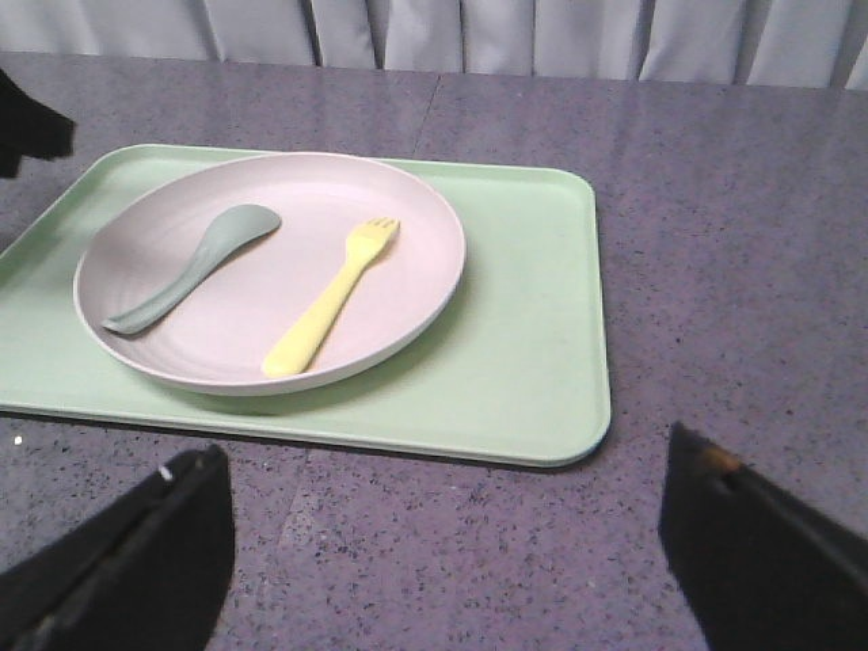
(1) In this wrist-cam shot, is the muted grey-green spoon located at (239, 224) on the left or the right side of the fingers?
Solution: left
(2) Euclidean distance, fingertips → the tray located at (502, 383), in millimetres?
Solution: 242 mm
(3) Operator question: is the fork to the gripper's left in this view? Answer yes or no.
Solution: yes
(4) Along the approach direction, how far must the gripper still advance to reach the fork, in millimetres?
Solution: 232 mm
(5) Give the along-axis distance from the fingertip plane to the muted grey-green spoon. In millimetres, please.
Solution: 333 mm
